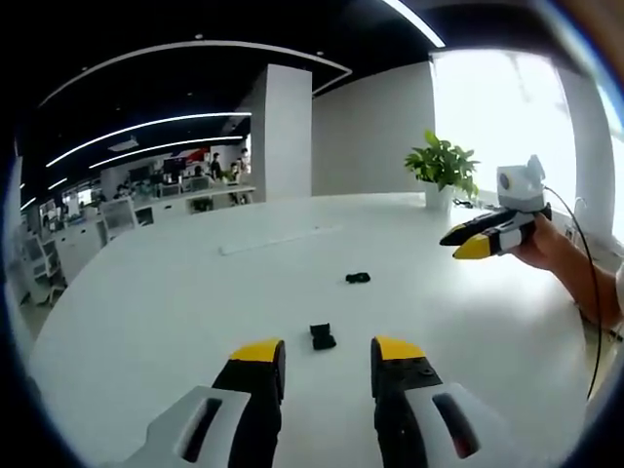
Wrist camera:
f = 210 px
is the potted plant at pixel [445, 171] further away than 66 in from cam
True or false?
false

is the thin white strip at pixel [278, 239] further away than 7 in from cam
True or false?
true

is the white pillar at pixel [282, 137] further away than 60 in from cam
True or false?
true

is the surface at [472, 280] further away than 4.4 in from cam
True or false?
true

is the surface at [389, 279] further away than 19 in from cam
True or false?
false

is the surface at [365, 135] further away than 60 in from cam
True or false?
true

